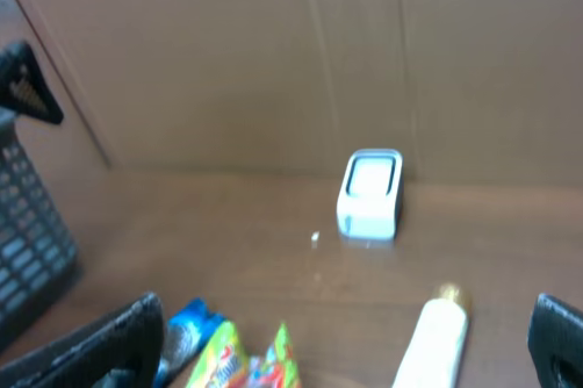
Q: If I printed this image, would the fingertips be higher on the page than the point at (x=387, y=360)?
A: Yes.
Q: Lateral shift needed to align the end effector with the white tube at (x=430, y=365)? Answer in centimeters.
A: Lining my fingers up with the white tube at (x=430, y=365) takes a sideways move of 8.2 centimeters to the right.
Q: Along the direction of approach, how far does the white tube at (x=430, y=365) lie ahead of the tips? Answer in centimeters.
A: Counting only the direction the gripper points, the white tube at (x=430, y=365) is ahead of the jaw tips by 18.5 centimeters.
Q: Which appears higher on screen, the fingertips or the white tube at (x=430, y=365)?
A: The fingertips are higher in the camera image.
